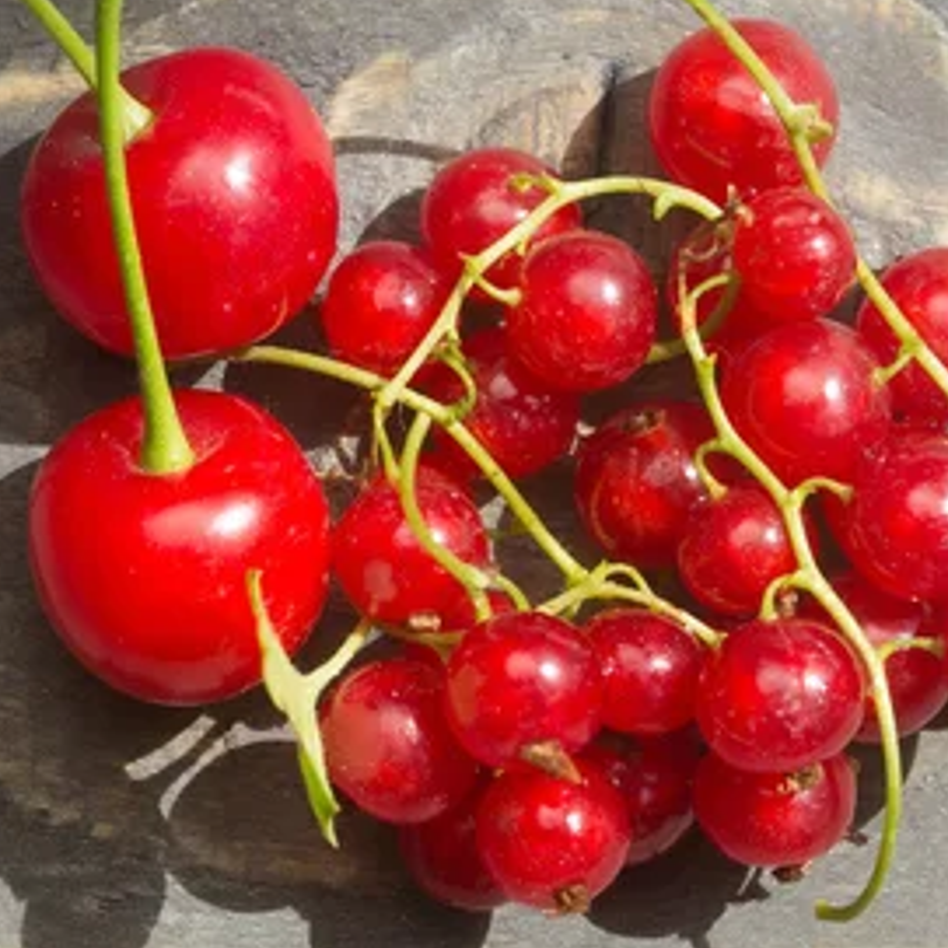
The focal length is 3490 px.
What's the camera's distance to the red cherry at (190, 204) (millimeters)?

223 mm

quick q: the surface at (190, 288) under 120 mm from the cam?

No

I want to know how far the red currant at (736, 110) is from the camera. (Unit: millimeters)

230 mm

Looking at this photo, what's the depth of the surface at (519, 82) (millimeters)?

244 mm

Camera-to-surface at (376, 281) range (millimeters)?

230 mm

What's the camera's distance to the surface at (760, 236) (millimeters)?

222 mm

